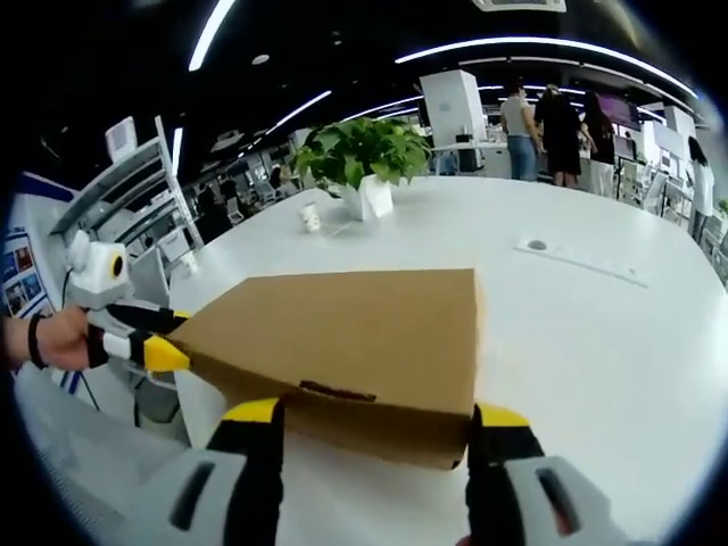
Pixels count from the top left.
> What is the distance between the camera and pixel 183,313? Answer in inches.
Roughly 9.2 in from the viewpoint.
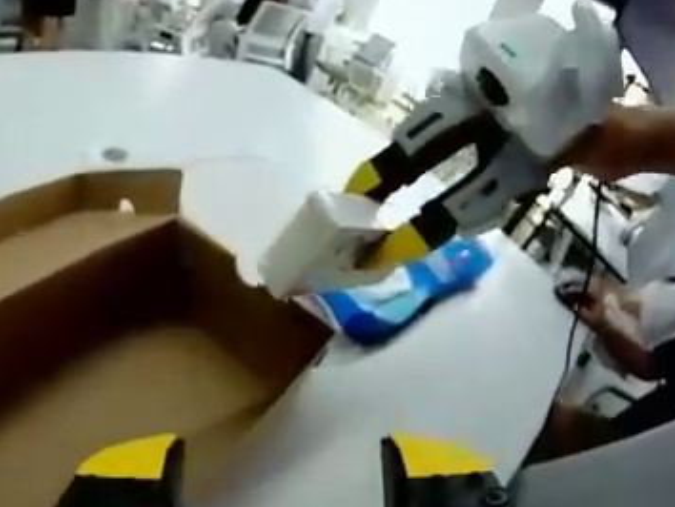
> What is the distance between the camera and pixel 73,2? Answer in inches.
Roughly 72.2 in from the viewpoint.
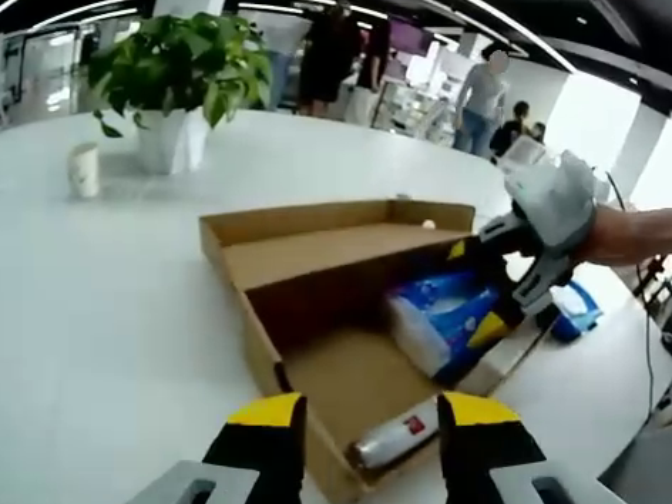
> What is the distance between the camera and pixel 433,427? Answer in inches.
Roughly 7.9 in from the viewpoint.
